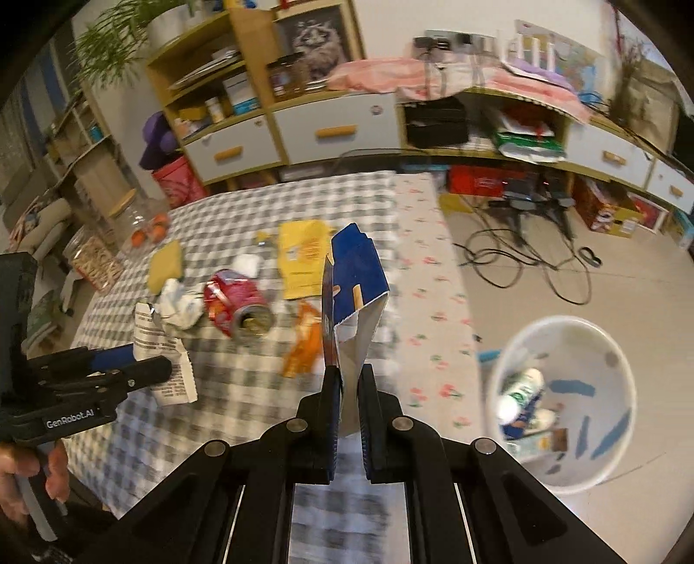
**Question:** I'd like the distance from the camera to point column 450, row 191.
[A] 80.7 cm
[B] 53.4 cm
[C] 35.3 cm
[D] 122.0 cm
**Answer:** [A]

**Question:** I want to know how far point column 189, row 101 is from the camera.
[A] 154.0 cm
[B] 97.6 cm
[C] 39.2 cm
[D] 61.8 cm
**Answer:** [D]

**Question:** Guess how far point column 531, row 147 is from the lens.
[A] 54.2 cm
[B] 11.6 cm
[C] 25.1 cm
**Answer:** [A]

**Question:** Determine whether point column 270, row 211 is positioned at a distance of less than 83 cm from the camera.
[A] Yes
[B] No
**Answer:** [A]

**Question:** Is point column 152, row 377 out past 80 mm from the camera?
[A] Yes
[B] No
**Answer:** [A]

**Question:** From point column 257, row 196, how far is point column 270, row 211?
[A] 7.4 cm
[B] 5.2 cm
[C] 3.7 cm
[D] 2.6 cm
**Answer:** [A]

